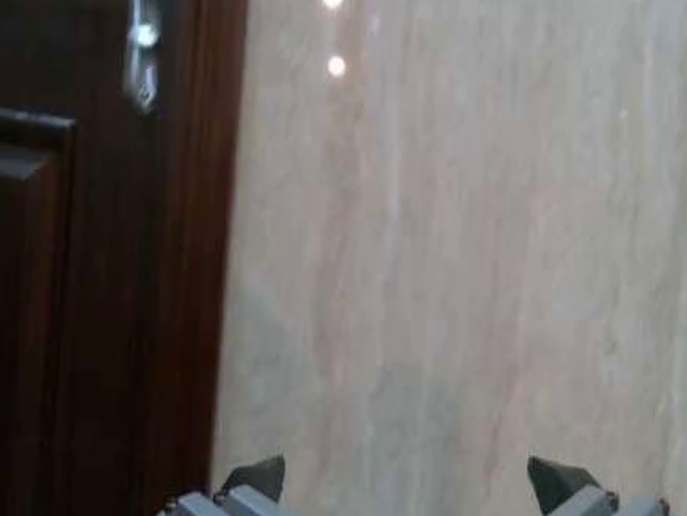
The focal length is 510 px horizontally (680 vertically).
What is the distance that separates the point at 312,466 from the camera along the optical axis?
448mm

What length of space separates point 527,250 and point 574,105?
0.355 ft

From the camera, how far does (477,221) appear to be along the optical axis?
0.46 m

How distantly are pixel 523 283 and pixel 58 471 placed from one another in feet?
1.63

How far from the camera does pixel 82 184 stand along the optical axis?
55.4 centimetres

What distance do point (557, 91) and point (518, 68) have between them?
0.130 ft

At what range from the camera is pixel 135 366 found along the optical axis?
54.7 cm

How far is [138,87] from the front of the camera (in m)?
0.55

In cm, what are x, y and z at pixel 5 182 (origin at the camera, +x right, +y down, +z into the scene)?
(-34.5, -5.7, 55.4)

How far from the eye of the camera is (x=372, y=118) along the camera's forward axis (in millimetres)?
457

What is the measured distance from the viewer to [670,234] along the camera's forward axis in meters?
0.46

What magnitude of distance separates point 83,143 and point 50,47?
3.12 inches

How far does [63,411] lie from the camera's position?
550 mm

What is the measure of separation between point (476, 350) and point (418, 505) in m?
0.12

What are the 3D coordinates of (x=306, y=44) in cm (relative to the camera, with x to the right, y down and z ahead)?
(-3.0, -13.9, 45.8)

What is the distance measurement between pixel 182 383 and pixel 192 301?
51 mm

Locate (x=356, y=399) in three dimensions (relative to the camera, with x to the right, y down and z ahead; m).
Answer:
(0.013, 0.094, 0.450)

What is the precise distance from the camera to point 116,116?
0.55 metres
